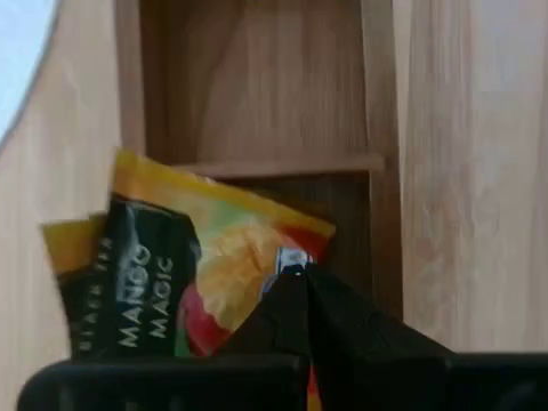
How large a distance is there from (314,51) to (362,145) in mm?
40

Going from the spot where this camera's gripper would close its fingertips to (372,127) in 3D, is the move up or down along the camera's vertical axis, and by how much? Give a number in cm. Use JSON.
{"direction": "up", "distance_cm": 4.9}

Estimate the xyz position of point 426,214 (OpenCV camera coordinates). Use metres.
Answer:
(0.056, 0.003, 0.138)

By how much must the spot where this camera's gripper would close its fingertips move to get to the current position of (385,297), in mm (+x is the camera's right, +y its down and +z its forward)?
(34, 14, 28)

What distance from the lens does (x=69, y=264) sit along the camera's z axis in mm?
95

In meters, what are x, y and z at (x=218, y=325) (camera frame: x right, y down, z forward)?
(-0.015, 0.032, 0.099)

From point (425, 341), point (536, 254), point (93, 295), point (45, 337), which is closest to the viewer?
point (425, 341)

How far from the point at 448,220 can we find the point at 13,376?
0.200 meters

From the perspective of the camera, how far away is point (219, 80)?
5.70 inches

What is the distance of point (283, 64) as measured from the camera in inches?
5.56

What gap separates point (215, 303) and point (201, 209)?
0.026 meters

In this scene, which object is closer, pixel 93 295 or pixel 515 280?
pixel 93 295

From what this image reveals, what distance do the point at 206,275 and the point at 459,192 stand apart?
9.6 centimetres

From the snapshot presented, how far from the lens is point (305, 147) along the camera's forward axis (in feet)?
0.455

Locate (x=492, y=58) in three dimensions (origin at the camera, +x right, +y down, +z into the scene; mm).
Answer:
(77, -52, 132)

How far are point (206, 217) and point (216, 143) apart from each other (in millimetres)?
50

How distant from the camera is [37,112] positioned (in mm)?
156

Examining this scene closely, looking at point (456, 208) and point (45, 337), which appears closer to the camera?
point (456, 208)

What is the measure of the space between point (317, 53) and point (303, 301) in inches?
3.91

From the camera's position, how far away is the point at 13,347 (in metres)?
0.164

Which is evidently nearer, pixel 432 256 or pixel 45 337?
pixel 432 256

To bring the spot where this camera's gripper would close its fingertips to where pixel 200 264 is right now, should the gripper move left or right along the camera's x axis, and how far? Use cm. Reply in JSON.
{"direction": "left", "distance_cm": 2.8}

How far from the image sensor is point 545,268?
0.438 feet

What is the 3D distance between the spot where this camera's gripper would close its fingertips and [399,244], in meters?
0.047

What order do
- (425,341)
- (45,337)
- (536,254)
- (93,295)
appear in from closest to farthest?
(425,341) < (93,295) < (536,254) < (45,337)

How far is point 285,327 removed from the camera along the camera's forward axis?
0.067 metres

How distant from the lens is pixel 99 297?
0.094 meters
